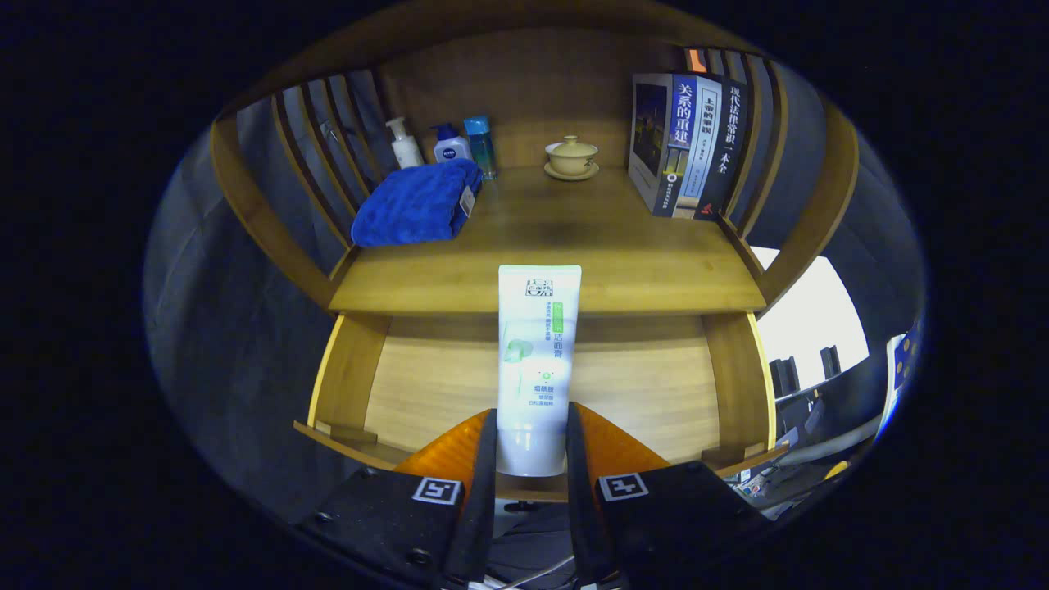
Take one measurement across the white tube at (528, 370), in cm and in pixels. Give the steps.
Actual size ≈ 3.8 cm
Edge pixels: (499, 370), (570, 371)
Size in pixels = √((570 − 499)² + (371 − 370)²) = 71 px
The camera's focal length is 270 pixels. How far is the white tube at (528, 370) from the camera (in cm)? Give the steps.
Depth = focal length × actual size / size in pixels = 270 × 3.8 / 71 = 14.5 cm
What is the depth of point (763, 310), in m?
0.248
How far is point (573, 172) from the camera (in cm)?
40.7
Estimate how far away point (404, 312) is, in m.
0.294
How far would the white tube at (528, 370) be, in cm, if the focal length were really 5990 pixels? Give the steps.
Depth = focal length × actual size / size in pixels = 5990 × 3.8 / 71 = 320.6 cm
